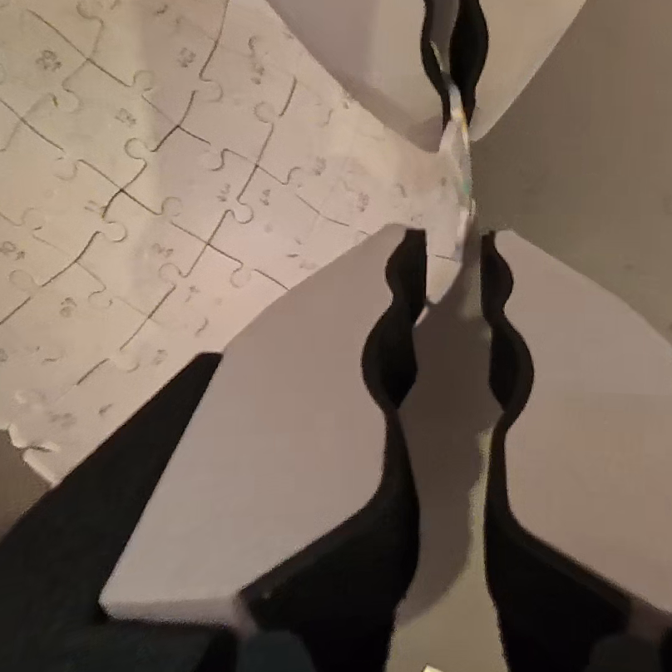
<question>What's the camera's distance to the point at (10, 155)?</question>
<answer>6.8in</answer>
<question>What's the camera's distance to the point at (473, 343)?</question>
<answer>8.3in</answer>
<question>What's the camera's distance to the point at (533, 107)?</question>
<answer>7.9in</answer>
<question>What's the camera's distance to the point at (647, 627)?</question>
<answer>2.4in</answer>
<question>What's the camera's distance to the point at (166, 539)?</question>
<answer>2.9in</answer>
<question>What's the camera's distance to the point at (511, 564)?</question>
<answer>2.8in</answer>
